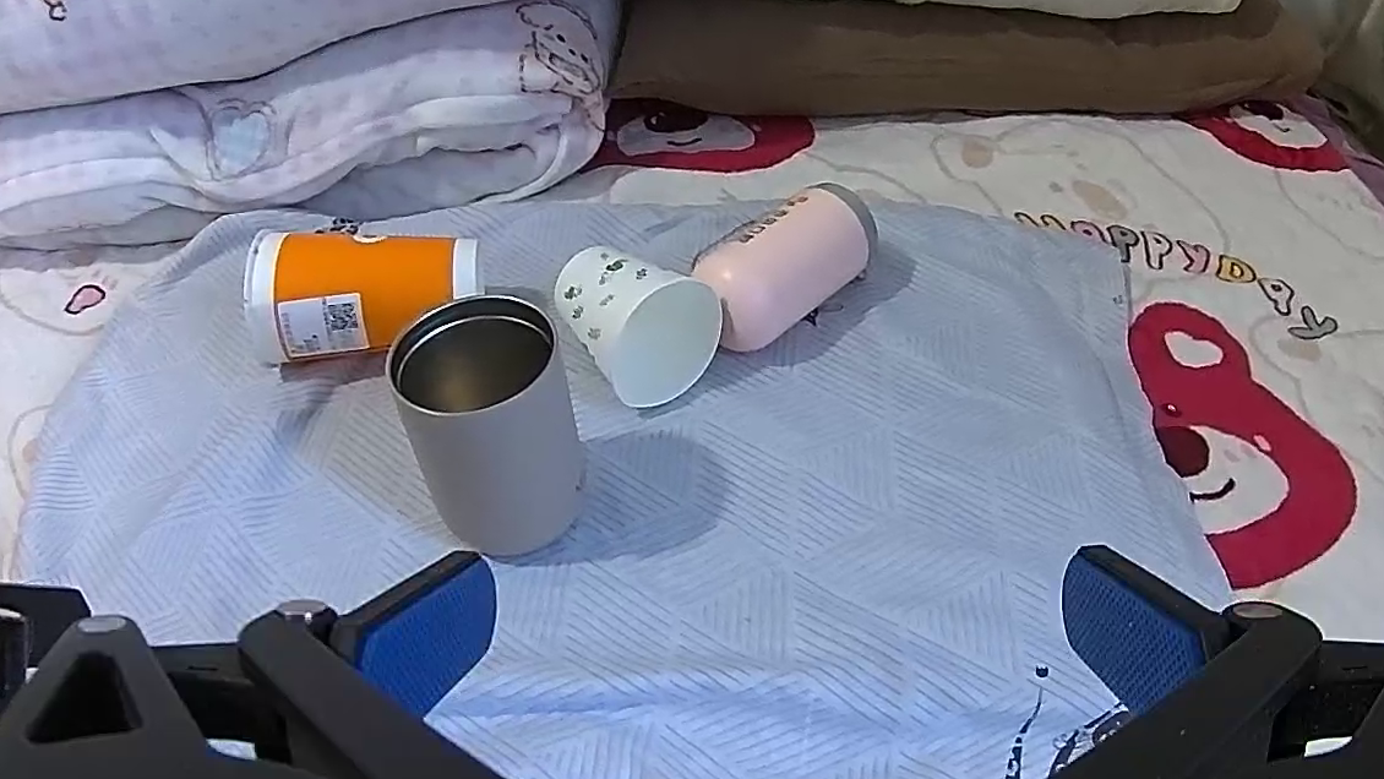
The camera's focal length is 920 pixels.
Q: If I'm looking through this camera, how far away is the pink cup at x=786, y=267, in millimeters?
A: Its depth is about 481 millimeters.
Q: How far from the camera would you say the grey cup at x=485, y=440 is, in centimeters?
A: 33.9 centimeters.
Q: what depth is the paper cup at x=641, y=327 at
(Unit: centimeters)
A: I'd estimate 43.6 centimeters.
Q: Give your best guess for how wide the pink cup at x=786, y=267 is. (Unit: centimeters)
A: roughly 5.9 centimeters
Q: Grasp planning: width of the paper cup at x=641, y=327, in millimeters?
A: It's about 64 millimeters across.
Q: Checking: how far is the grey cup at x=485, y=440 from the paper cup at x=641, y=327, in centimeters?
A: Looks like 11.7 centimeters.
